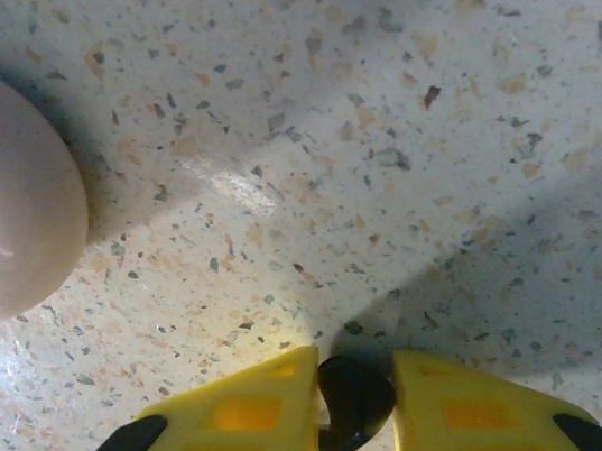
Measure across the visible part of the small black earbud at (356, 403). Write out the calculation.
Actual size ≈ 1.7 cm
Edges: (356, 359), (357, 448)
Size in the image = √((357 - 356)² + (448 - 359)²) = 89 px
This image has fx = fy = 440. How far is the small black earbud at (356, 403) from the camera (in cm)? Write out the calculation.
Depth = focal length · actual size / size in the image = 440 · 1.7 / 89 = 8.4 cm
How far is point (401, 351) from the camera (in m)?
0.086
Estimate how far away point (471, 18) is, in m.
0.064
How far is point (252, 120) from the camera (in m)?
0.075
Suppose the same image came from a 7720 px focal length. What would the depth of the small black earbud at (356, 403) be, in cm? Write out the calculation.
Depth = focal length · actual size / size in the image = 7720 · 1.7 / 89 = 147.5 cm
